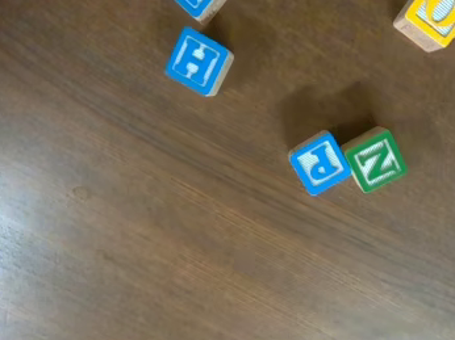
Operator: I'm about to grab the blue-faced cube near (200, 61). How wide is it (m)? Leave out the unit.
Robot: 0.032
